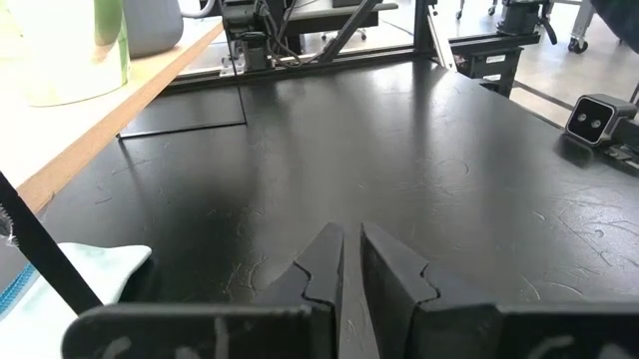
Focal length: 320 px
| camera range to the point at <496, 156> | 14.0 in |
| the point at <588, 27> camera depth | 129.2 in |
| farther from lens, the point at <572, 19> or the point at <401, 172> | The point at <572, 19> |
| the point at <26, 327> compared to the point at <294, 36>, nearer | The point at <26, 327> |
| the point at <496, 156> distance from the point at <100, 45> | 14.2 in |
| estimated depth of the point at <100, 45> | 6.0 in |
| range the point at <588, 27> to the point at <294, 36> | 148.5 in |
